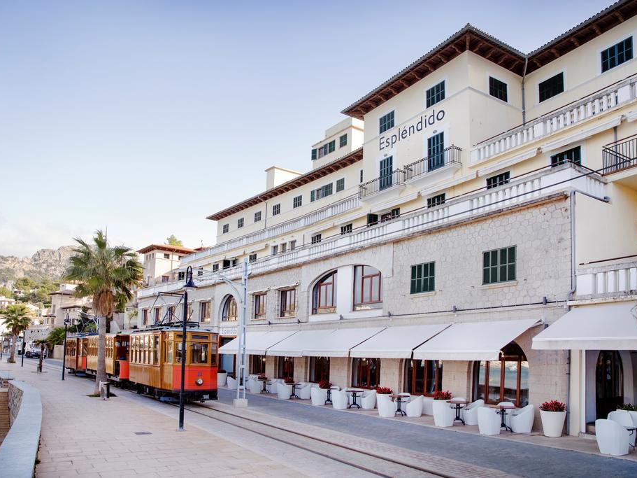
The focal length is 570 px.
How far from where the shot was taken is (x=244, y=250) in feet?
142

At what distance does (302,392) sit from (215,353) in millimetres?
5230

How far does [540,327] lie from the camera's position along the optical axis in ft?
55.1

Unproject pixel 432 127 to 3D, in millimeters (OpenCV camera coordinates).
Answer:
(5368, -5242, 26744)

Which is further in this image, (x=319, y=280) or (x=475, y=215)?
(x=319, y=280)

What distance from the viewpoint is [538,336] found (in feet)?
49.0

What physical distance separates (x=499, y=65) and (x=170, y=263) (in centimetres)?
5011

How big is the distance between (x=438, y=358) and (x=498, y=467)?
595cm

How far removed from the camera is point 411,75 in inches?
1097

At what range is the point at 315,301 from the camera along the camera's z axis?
95.4 feet

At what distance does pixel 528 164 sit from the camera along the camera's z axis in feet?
74.6

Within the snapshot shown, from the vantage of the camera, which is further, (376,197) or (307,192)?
(307,192)

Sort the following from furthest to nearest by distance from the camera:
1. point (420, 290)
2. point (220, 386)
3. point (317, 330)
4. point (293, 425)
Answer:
point (220, 386)
point (317, 330)
point (420, 290)
point (293, 425)

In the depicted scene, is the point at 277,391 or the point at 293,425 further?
the point at 277,391

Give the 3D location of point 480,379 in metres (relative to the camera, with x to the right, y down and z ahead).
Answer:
(5.49, 4.76, 19.24)

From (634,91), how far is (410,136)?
1066cm

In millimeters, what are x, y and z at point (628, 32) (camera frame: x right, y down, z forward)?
(11742, -7822, 21625)

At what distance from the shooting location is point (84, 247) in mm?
29219

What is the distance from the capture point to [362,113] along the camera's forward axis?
105 ft

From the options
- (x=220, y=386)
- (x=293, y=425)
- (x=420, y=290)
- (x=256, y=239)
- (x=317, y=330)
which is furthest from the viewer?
(x=256, y=239)

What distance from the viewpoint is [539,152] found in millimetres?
22232

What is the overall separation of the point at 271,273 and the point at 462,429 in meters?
17.8

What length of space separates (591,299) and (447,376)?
626 centimetres
